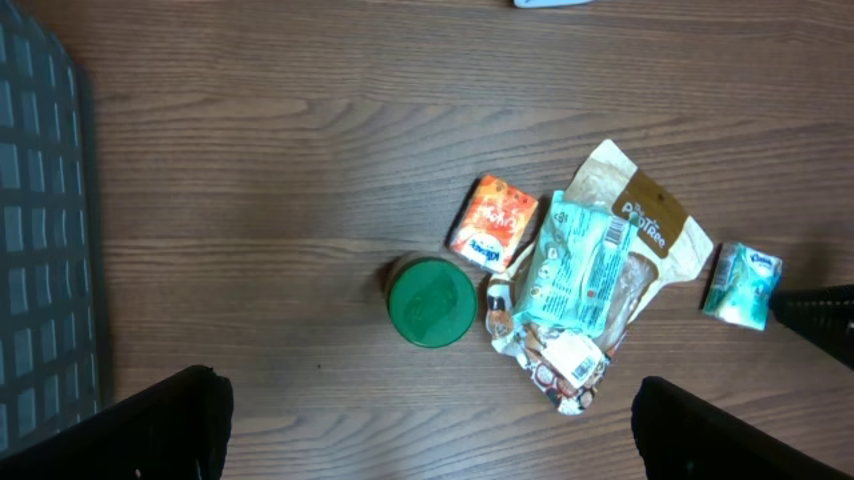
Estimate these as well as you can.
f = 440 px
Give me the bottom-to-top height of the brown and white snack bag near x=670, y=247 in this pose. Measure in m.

0.036 m

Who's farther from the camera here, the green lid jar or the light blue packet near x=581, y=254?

The light blue packet

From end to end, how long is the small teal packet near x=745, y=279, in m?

0.074 m

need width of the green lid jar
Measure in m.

0.065 m

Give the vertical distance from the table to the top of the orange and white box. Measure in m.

0.033 m

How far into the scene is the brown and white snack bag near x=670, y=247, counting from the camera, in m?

0.401 m

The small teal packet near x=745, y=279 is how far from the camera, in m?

0.411 m

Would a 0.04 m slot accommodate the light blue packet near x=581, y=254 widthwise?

Nope

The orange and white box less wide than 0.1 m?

Yep

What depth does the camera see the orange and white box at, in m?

0.376 m

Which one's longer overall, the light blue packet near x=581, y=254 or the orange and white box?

The light blue packet

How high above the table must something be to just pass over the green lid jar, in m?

0.085 m

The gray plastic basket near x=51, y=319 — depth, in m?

0.277 m

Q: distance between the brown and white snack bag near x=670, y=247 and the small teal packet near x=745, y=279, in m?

0.085 m

